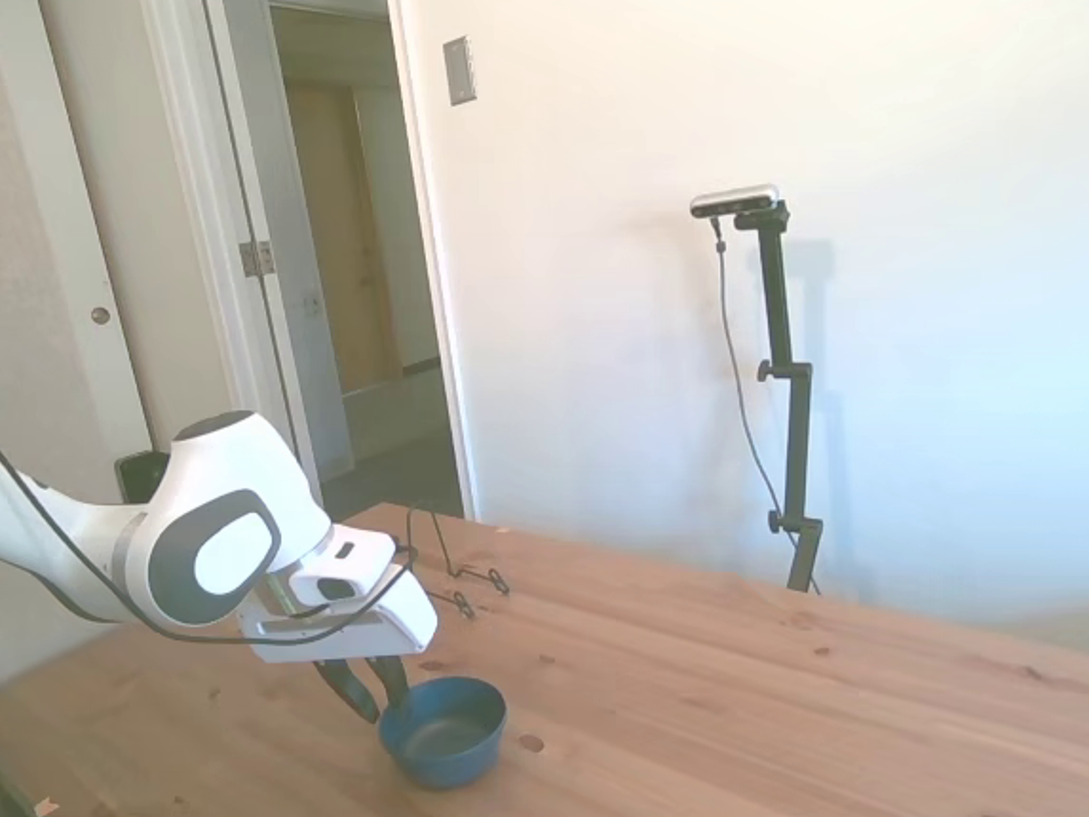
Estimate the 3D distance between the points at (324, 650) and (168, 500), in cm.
22.5
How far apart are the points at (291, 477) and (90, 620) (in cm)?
19.8
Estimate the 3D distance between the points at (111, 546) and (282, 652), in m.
0.22
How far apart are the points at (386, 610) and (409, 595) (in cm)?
2.6
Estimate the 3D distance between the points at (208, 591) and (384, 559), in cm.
15.3
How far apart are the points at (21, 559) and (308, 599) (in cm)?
21.7
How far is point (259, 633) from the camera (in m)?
0.72
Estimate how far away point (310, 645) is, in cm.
70.4
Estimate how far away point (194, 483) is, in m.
0.57
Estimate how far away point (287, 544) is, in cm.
62.8
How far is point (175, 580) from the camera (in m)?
0.53
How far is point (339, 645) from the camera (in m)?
0.69
